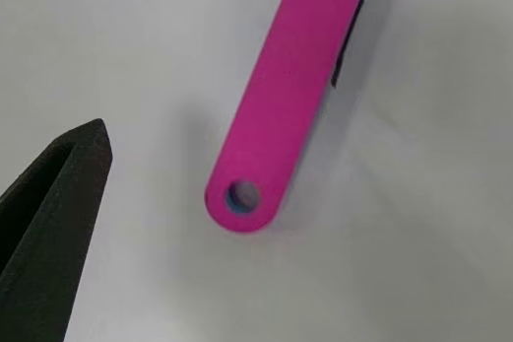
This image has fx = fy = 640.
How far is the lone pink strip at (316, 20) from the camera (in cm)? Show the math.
Real size ≈ 2.1 cm
Opposite edges: (278, 5), (350, 34)
Size in the image = √((350 − 278)² + (34 − 5)²) = 78 px
Distance from the camera = focal length × real size / size in the image = 640 × 2.1 / 78 = 17.2 cm
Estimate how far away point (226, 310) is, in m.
0.173
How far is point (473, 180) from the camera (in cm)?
17.9
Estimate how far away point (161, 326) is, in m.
0.172
